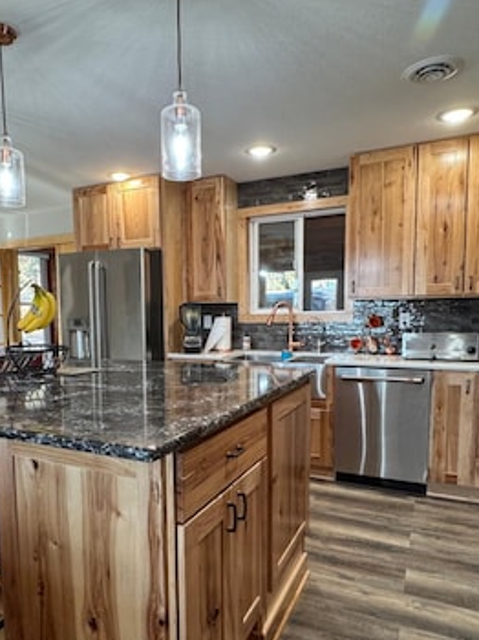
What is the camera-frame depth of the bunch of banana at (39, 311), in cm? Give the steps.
Edge pixels: (40, 286), (25, 333)
Physical span across the view ≈ 22.3 cm
Apparent span = √((40 - 25)² + (333 - 286)²) = 49 px
Focal length ≈ 480 px
Distance from the camera = focal length × physical span / apparent span = 480 × 22.3 / 49 = 218.4 cm
